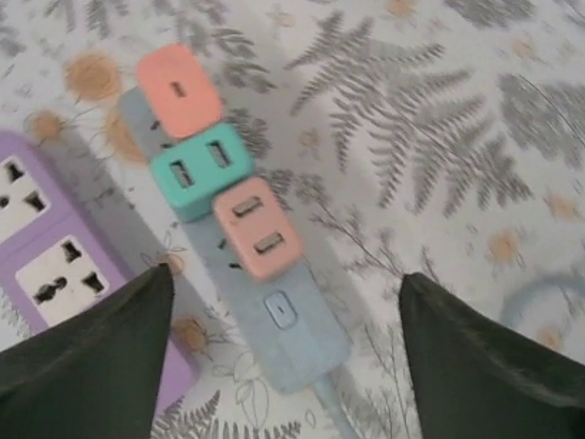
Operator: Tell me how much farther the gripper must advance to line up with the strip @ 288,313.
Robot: 58 mm
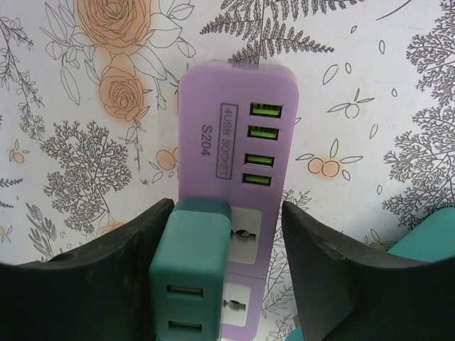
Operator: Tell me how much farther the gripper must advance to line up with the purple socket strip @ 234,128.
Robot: 7 mm
